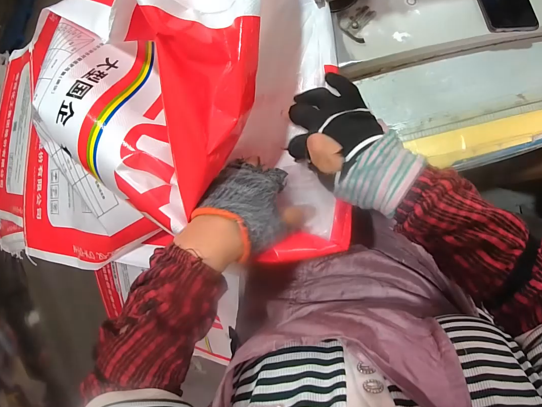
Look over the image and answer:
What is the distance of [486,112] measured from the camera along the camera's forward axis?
0.322 metres

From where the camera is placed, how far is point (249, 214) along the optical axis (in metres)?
0.287

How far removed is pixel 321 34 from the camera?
33.8 cm

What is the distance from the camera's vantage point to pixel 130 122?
12.61 inches

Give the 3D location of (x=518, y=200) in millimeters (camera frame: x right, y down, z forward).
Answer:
(886, 7, 861)

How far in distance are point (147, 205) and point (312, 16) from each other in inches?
12.07

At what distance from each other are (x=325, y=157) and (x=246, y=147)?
0.147 metres

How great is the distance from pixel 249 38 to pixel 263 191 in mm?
148

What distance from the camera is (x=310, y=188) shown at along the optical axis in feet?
1.208

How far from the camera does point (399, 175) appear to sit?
0.252 meters

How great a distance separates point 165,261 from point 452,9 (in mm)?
428

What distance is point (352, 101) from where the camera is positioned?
0.987ft

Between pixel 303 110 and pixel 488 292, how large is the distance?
0.256m

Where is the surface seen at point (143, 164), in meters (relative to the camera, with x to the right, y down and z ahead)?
(-0.136, -0.037, 0.306)

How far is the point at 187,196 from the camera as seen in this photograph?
294 millimetres

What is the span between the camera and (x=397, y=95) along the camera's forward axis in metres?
0.367

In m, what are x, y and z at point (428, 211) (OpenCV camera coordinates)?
(0.130, 0.009, 0.235)

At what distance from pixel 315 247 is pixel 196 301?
0.424ft
